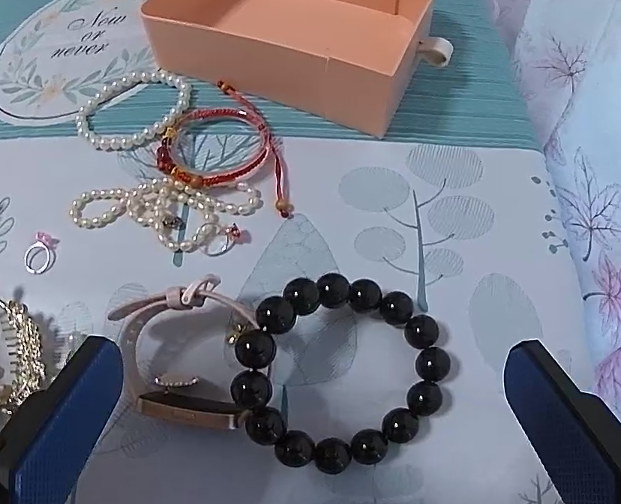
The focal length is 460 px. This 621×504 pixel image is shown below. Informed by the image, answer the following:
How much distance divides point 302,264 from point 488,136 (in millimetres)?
141

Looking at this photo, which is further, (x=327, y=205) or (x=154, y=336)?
(x=327, y=205)

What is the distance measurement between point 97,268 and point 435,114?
0.218 metres

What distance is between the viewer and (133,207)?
237 mm

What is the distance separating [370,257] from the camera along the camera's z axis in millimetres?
226

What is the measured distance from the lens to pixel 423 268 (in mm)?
222

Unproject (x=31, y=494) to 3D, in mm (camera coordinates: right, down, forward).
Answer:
(-49, 44, 62)

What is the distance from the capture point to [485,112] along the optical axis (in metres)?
0.272

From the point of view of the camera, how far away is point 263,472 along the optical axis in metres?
0.180

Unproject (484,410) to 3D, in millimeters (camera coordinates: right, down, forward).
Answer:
(78, 72, 189)

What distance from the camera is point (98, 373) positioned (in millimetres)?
97

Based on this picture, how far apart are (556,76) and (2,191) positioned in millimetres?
610

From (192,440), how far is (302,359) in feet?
0.202

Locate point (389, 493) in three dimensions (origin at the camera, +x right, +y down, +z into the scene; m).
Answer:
(0.033, 0.102, 0.174)

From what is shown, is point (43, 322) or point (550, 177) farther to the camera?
point (550, 177)

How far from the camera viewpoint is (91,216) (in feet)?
0.783

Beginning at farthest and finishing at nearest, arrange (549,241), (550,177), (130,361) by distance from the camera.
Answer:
1. (550,177)
2. (549,241)
3. (130,361)

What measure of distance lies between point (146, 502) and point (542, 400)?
0.166m

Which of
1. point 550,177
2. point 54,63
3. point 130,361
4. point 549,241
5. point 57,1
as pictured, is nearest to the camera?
point 130,361

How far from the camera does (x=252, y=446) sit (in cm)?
18.5

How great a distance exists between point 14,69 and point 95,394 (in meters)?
0.346

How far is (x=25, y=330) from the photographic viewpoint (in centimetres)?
20.1

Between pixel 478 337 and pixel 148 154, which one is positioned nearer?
pixel 478 337
